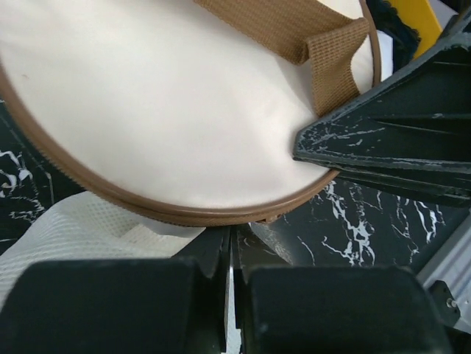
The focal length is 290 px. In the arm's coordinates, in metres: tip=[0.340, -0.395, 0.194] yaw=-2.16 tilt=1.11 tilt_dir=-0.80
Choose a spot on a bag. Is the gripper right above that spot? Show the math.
Bag: at (156, 99)
Going straight down, the gripper lands at: (232, 216)
Offset right in the image ≈ -0.046 m
Offset up in the image ≈ 0.042 m
Image right, in the arm's axes = (cos(yaw), sin(yaw)) = (cos(-2.16), sin(-2.16)) = (-0.556, -0.831)
Image up, in the arm's axes = (-sin(yaw), cos(yaw)) = (0.831, -0.556)
Move = offset right × image right + offset up × image up = -0.046 × (-0.556, -0.831) + 0.042 × (0.831, -0.556) = (0.060, 0.015) m
Target = tip + move = (0.340, -0.395) + (0.060, 0.015) = (0.400, -0.380) m
Length of the move = √(0.060² + 0.015²) = 0.062 m
Lined up (within 0.02 m)? 0.062 ≥ 0.02, so no
